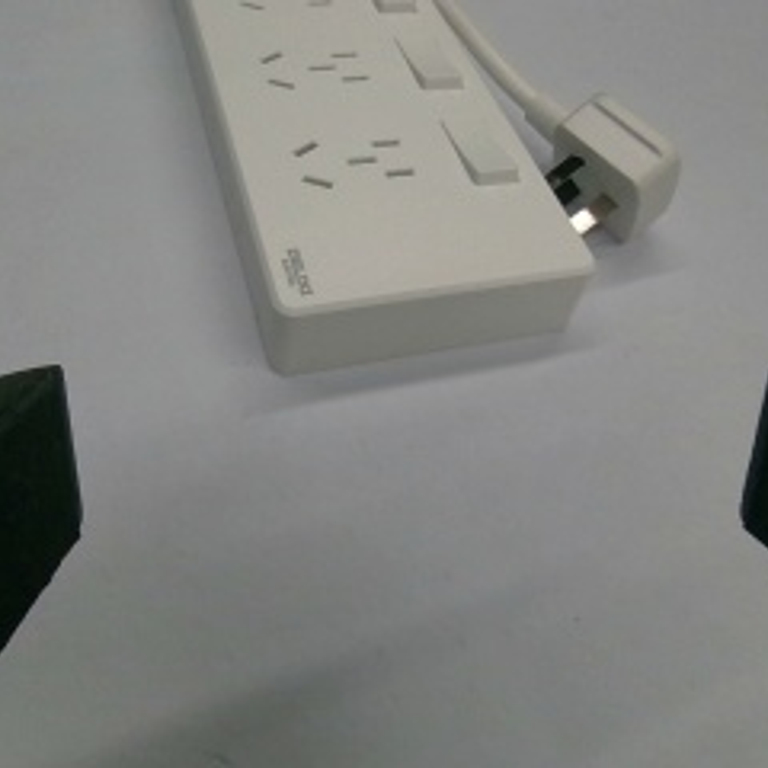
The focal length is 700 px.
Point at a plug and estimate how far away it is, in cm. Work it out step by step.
Position in the image: (612, 177)
Endpoints: (561, 123), (654, 215)
Apparent size = √((654 − 561)² + (215 − 123)²) = 131 px
Physical size ≈ 3.9 cm
Distance from the camera = focal length × physical size ÷ apparent size = 700 × 3.9 ÷ 131 = 20.8 cm
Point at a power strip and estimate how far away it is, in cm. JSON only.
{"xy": [414, 251], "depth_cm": 17.5}
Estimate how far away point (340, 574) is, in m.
0.151
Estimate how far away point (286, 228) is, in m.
0.174
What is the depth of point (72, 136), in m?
0.218
